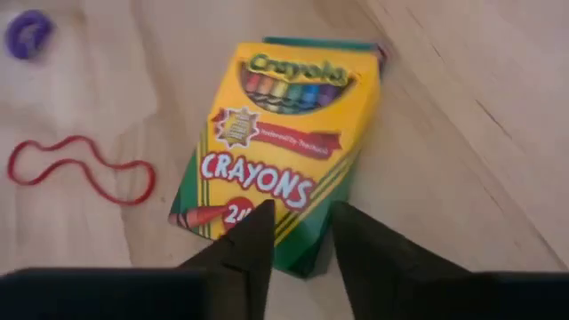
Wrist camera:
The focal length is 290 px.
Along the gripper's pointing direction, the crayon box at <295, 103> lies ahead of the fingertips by 2.2 inches.
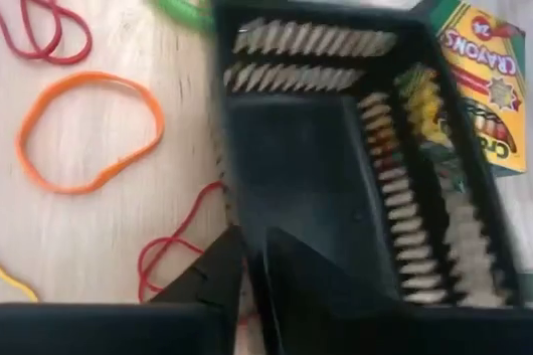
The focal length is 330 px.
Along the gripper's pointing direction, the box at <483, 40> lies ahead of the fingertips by 4.5 inches.
